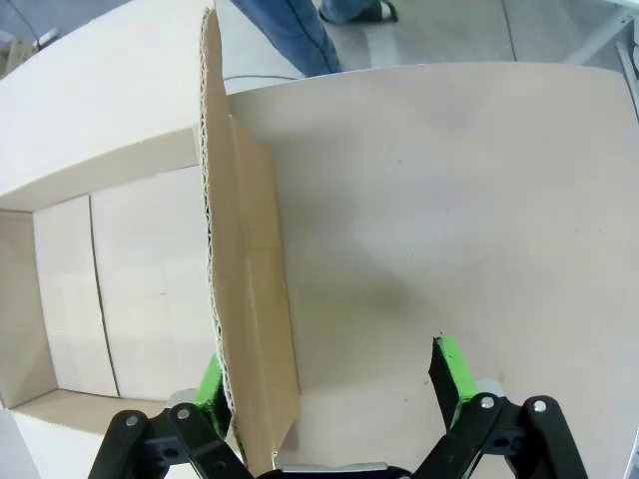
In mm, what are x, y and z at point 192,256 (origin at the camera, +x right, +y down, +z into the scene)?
(-125, 9, 338)

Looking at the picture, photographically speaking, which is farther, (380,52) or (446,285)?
(380,52)

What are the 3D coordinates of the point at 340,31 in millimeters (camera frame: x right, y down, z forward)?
(75, -794, 1162)

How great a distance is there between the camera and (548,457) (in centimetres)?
7.1

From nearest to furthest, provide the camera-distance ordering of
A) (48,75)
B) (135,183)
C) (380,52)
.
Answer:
1. (48,75)
2. (135,183)
3. (380,52)

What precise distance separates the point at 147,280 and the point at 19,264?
20.1cm

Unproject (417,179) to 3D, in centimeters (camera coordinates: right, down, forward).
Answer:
(8.7, -6.1, 31.1)

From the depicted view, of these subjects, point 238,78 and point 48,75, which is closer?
point 48,75

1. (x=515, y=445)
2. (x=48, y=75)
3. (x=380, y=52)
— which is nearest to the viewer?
(x=515, y=445)

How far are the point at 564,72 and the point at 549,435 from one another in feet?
1.213

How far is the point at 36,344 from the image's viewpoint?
0.352 metres

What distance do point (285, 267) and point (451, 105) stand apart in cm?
21.9

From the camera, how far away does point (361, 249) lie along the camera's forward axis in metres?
0.319

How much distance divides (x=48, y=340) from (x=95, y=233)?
0.177 metres

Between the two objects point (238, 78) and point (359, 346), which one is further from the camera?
point (238, 78)

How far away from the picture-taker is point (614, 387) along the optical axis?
0.283m

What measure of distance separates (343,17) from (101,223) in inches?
44.53

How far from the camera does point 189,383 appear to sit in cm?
34.2

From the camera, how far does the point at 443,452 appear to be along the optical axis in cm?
8.1

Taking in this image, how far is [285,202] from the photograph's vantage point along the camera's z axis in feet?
1.076

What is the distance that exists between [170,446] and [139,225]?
30.2 cm

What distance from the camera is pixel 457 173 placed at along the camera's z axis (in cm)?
30.6

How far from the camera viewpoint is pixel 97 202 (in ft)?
1.168
